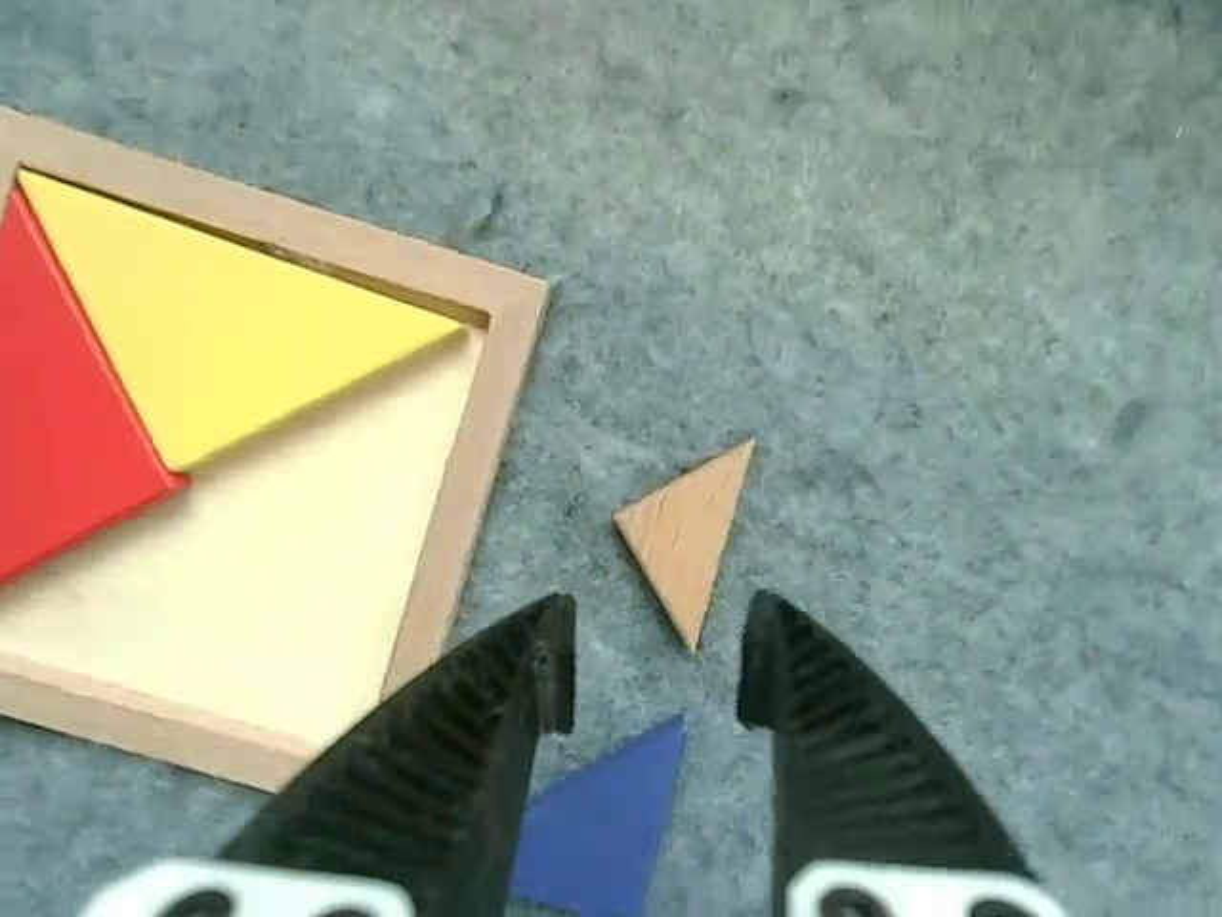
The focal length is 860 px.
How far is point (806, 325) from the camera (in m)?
0.187
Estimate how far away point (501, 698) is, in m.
0.102
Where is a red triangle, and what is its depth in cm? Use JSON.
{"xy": [58, 430], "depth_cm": 17.6}
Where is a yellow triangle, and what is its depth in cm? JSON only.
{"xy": [212, 316], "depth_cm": 17.7}
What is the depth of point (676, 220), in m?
0.186
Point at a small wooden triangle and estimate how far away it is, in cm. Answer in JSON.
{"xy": [688, 537], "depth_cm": 18.0}
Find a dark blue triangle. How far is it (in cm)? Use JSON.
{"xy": [602, 824], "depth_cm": 18.2}
